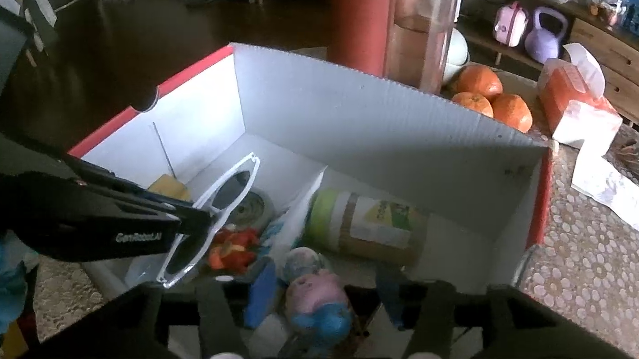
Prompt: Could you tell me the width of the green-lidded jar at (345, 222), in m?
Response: It's about 0.040m across.

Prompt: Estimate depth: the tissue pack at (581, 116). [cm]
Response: I'd say 32.0cm.

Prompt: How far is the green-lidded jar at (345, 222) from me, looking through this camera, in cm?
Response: That's 22.7cm.

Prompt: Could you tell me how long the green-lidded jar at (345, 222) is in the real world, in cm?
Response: 8.1cm end to end.

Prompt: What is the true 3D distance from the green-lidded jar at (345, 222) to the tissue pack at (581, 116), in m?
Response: The distance is about 0.333m.

